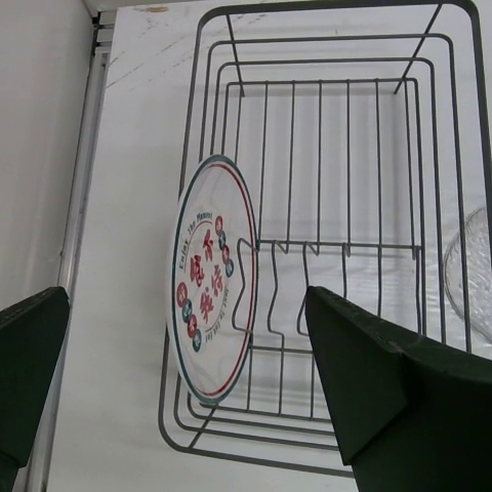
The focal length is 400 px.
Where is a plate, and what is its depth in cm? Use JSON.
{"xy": [212, 256], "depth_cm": 33.4}
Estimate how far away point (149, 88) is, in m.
0.512
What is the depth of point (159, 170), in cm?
48.2
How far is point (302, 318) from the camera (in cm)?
41.3
